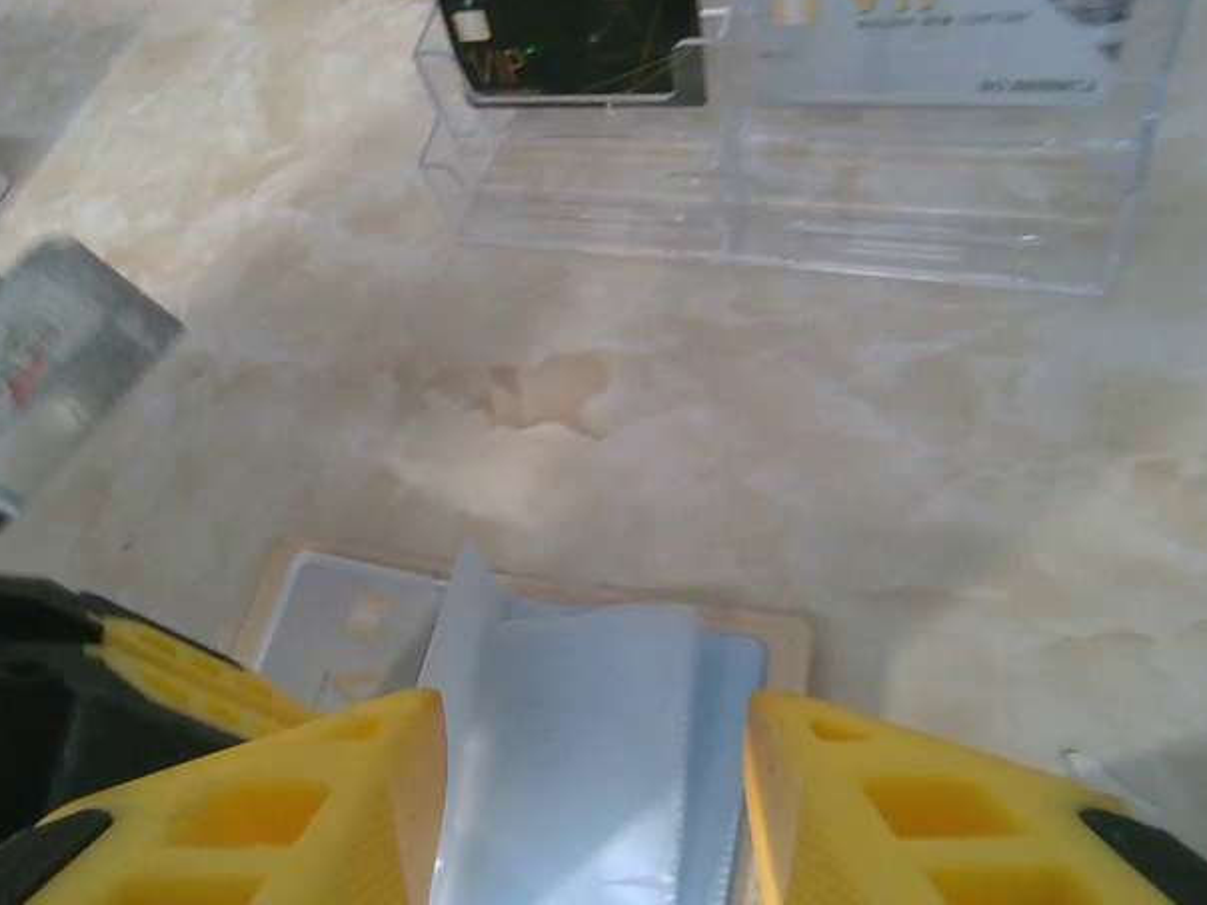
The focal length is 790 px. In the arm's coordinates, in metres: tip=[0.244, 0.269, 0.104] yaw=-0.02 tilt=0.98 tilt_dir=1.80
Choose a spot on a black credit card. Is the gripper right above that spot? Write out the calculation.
Black credit card: pixel (554, 24)
Going straight down, the gripper lands at: (737, 782)
Offset right in the picture ≈ -0.026 m
Offset up in the picture ≈ 0.203 m
Picture right, in the arm's axes = (cos(yaw), sin(yaw)) = (cos(-0.02), sin(-0.02)) = (1.000, -0.020)
Picture up, in the arm's axes = (-sin(yaw), cos(yaw)) = (0.020, 1.000)
Move = offset right * picture right + offset up * picture up = -0.026 * (1.000, -0.020) + 0.203 * (0.020, 1.000) = (-0.022, 0.204) m
Target = tip + move = (0.244, 0.269) + (-0.022, 0.204) = (0.222, 0.473) m
Length of the move = sqrt((-0.022)^2 + 0.204^2) = 0.205 m
Lined up (within 0.02 m)? 0.205 >= 0.02, so no
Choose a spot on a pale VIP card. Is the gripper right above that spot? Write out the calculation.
Pale VIP card: pixel (860, 24)
Going straight down, the gripper lands at: (737, 782)
Offset right in the picture ≈ 0.055 m
Offset up in the picture ≈ 0.171 m
Picture right, in the arm's axes = (cos(yaw), sin(yaw)) = (cos(-0.02), sin(-0.02)) = (1.000, -0.020)
Picture up, in the arm's axes = (-sin(yaw), cos(yaw)) = (0.020, 1.000)
Move = offset right * picture right + offset up * picture up = 0.055 * (1.000, -0.020) + 0.171 * (0.020, 1.000) = (0.058, 0.170) m
Target = tip + move = (0.244, 0.269) + (0.058, 0.170) = (0.302, 0.439) m
Length of the move = sqrt(0.058^2 + 0.170^2) = 0.180 m
Lined up (within 0.02 m)? 0.180 >= 0.02, so no
